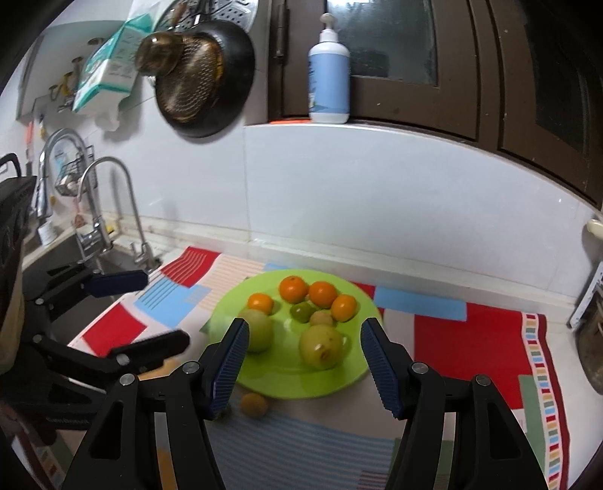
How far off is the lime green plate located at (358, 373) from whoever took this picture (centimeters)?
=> 21.9
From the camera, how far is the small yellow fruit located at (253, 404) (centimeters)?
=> 18.5
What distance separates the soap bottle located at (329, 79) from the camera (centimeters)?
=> 25.3
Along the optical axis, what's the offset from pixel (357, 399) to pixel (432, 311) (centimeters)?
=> 10.2
